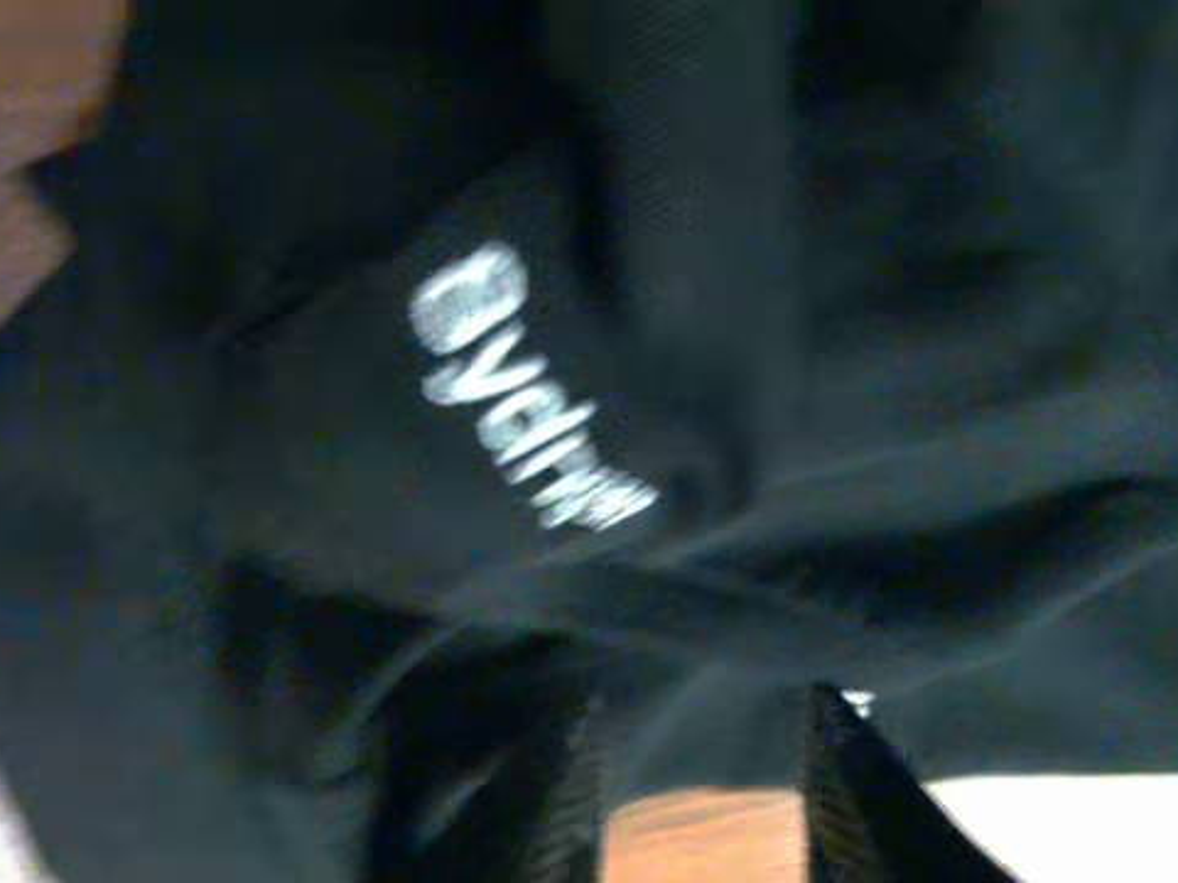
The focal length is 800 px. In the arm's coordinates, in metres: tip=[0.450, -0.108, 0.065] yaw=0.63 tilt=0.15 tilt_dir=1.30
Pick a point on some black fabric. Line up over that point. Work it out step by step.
Black fabric: at (1009, 307)
Where the gripper would land: (672, 542)
Offset right in the picture ~ 0.052 m
Offset up in the picture ~ 0.041 m
Picture right, in the arm's axes = (cos(yaw), sin(yaw)) = (cos(0.63), sin(0.63)) = (0.808, 0.589)
Picture up, in the arm's axes = (-sin(yaw), cos(yaw)) = (-0.589, 0.808)
Move = offset right * picture right + offset up * picture up = 0.052 * (0.808, 0.589) + 0.041 * (-0.589, 0.808) = (0.018, 0.064) m
Target = tip + move = (0.450, -0.108) + (0.018, 0.064) = (0.468, -0.044) m
Distance to move = sqrt(0.018**2 + 0.064**2) = 0.066 m
Already lined up (within 0.02 m)? 0.066 >= 0.02, so no
